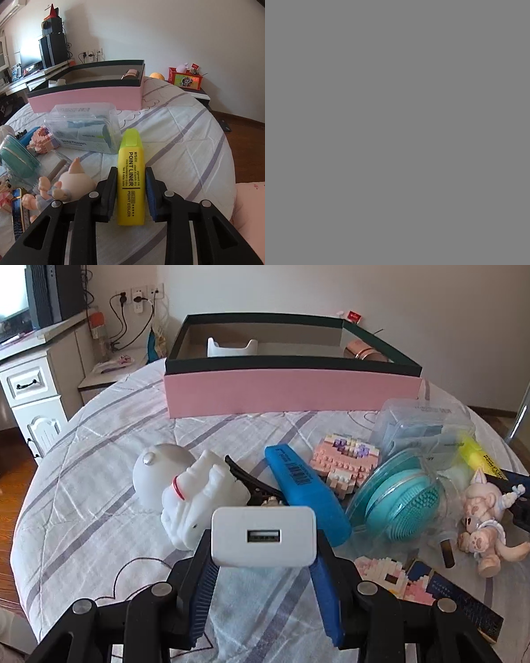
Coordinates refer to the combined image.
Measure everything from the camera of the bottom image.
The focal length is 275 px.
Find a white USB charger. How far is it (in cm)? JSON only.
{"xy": [264, 536], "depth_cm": 10.1}
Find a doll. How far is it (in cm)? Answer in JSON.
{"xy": [486, 521], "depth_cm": 13.2}
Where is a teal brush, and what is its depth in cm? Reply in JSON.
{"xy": [401, 505], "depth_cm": 12.2}
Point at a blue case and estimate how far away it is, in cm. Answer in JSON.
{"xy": [308, 492], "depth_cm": 15.5}
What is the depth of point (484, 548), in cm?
11.8
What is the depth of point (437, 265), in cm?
112.8
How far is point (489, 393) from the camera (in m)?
1.86
